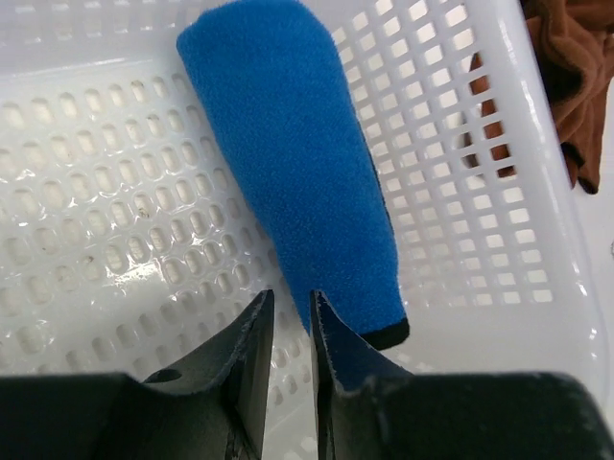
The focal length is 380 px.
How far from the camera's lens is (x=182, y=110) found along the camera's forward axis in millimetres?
171

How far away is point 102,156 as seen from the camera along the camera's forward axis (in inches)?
5.99

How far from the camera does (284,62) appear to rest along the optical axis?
15.3 centimetres

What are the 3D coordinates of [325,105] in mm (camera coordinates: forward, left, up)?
(160, -5, 55)

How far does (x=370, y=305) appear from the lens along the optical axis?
0.16 m

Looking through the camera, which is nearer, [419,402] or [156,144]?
[419,402]

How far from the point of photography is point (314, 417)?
0.20 metres

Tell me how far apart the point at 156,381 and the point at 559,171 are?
171mm

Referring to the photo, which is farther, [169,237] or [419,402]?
[169,237]

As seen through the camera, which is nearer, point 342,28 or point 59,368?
point 59,368

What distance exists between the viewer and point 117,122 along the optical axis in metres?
0.16

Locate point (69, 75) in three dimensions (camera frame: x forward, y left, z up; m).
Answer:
(0.148, 0.098, 0.063)

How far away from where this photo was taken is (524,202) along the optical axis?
16.8 cm

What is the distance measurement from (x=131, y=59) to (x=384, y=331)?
159 millimetres

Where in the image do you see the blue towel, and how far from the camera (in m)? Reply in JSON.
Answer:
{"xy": [297, 182], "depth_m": 0.156}

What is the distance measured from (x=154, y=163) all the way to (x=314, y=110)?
7.3 centimetres

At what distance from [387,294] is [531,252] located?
7.4 centimetres

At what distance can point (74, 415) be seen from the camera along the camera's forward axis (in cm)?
3.1
